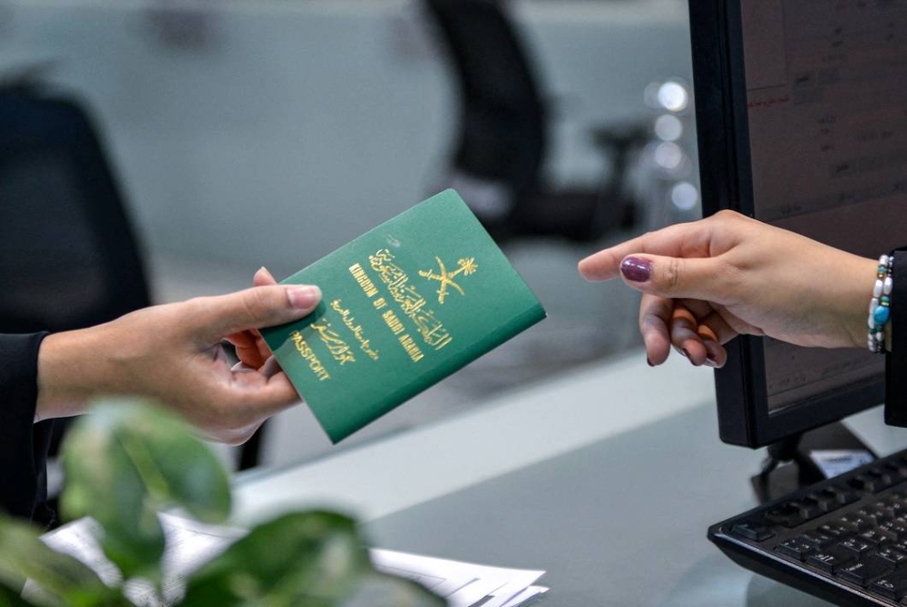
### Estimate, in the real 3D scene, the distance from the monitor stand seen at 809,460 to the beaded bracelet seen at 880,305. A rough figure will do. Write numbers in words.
Eighteen centimetres

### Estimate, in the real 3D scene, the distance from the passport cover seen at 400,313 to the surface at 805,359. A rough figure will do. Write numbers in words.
Twenty-four centimetres

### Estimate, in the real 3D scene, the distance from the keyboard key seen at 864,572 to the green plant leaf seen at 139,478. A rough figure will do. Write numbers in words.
Thirty-nine centimetres

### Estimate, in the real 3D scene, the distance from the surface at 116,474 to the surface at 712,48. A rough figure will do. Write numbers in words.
Forty-two centimetres

